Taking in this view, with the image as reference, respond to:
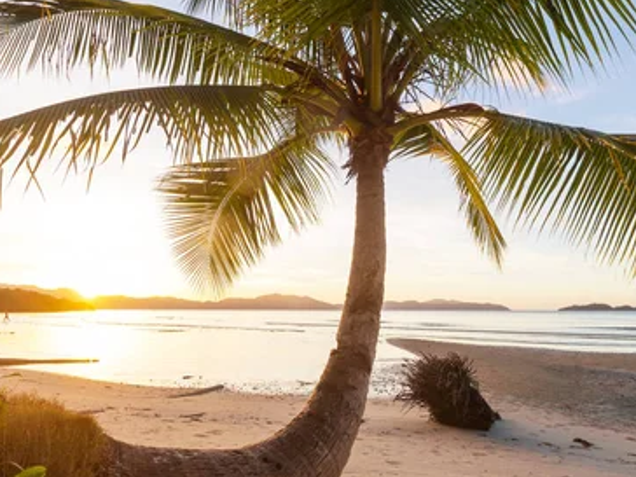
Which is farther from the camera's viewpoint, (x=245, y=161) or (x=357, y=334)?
(x=245, y=161)

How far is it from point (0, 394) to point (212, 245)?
439 centimetres

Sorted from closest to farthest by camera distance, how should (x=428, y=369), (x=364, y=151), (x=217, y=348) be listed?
(x=364, y=151) < (x=428, y=369) < (x=217, y=348)

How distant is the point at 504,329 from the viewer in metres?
45.6

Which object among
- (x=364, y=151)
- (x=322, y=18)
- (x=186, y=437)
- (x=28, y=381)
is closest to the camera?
(x=322, y=18)

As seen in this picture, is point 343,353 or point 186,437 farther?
point 186,437

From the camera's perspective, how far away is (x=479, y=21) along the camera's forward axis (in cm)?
331

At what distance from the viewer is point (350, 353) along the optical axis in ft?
10.6

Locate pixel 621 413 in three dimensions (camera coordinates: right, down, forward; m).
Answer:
(5.51, 3.19, 10.76)

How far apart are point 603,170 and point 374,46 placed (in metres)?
1.72

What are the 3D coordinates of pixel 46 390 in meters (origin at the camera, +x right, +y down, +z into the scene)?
(-4.65, 2.59, 9.73)

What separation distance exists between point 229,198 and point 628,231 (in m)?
3.48

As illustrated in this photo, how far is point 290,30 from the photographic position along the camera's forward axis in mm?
3069

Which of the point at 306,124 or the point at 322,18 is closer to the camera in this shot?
the point at 322,18

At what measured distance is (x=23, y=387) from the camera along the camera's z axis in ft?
32.5

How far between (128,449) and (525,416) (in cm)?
837

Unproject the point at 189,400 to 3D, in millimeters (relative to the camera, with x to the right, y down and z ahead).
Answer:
(-2104, 2654, 9390)

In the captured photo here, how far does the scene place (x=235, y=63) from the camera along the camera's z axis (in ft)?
14.8

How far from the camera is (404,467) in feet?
17.1

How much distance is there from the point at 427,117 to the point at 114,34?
2.31 m

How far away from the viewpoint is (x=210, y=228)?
20.0 ft

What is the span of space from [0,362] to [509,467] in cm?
1329

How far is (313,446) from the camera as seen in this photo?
282 cm
